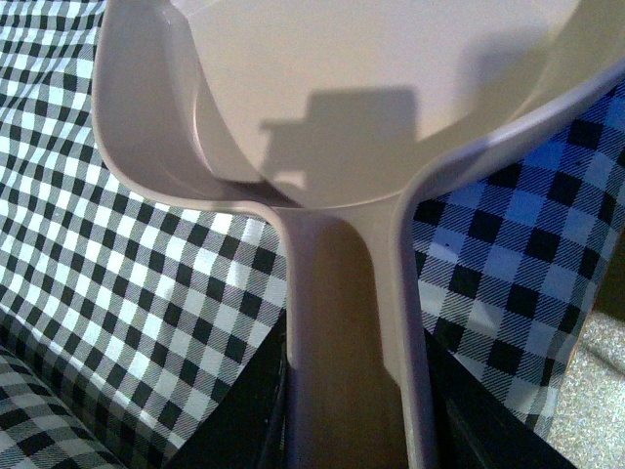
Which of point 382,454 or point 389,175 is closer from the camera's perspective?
point 382,454

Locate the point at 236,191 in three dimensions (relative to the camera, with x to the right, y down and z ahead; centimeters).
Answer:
(-3.5, -2.3, 18.1)

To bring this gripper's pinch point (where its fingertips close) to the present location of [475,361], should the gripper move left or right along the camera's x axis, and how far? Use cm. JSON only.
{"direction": "right", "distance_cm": 5.0}

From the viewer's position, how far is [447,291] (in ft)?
0.47

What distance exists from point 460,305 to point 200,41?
0.602 ft

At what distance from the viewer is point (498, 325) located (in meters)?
0.14

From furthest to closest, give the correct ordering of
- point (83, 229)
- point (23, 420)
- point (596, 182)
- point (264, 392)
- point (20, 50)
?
1. point (20, 50)
2. point (83, 229)
3. point (23, 420)
4. point (596, 182)
5. point (264, 392)

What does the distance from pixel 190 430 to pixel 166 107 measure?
0.507 feet

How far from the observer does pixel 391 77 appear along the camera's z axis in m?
0.16

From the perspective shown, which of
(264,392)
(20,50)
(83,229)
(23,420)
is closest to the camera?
(264,392)

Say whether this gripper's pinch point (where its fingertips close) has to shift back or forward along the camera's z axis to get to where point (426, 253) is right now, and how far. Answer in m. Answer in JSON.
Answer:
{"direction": "forward", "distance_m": 0.048}

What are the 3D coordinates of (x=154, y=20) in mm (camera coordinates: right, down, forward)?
(-82, -115, 203)

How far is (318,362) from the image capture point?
8.3 centimetres

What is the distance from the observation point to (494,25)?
5.70 inches

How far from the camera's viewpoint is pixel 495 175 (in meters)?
0.15

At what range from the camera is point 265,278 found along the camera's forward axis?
0.571 ft

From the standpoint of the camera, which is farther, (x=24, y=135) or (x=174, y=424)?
(x=24, y=135)

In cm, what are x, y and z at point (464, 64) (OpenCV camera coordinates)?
(5.8, -6.6, 14.7)

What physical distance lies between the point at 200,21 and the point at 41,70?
14.9cm

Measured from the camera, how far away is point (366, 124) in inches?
6.26

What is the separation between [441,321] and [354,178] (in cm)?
6.4

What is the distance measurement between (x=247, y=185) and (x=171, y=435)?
0.400 ft

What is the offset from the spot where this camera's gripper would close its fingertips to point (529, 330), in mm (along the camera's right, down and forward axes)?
(68, 11, 35)

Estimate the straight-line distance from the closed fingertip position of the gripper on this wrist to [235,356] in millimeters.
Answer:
90

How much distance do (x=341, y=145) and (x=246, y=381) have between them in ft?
0.37

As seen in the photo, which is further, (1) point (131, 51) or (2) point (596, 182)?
(1) point (131, 51)

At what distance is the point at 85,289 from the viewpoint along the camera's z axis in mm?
223
